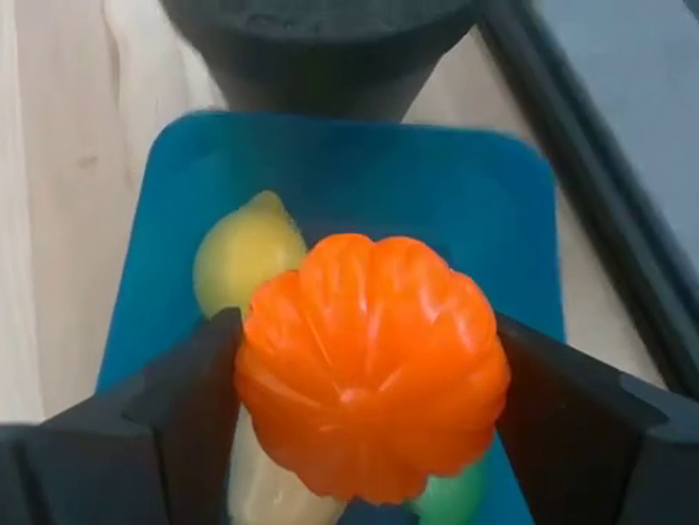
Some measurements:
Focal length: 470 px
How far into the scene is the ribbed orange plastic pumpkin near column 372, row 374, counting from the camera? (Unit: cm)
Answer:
7.5
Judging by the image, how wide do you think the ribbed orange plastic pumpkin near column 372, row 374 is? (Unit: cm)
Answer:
4.7
